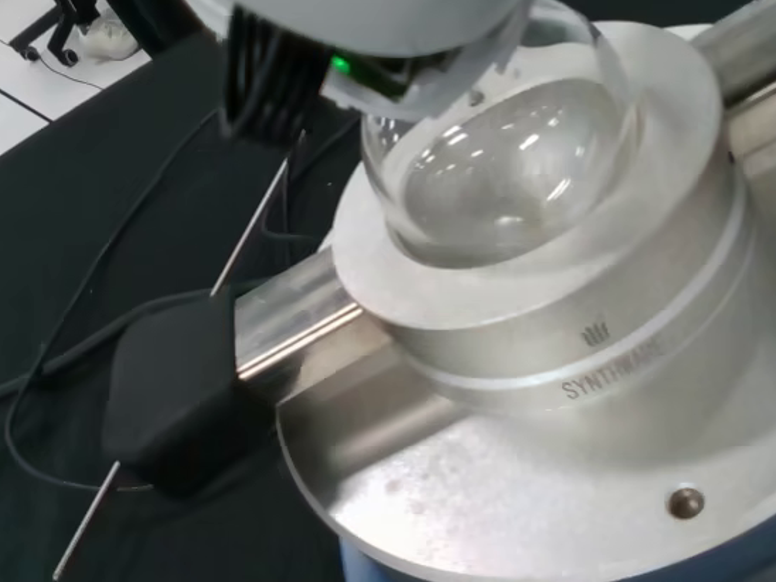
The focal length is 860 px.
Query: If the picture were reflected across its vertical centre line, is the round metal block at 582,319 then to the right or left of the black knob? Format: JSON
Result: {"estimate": "left"}
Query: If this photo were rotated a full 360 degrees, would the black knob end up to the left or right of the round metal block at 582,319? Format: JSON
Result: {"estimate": "left"}
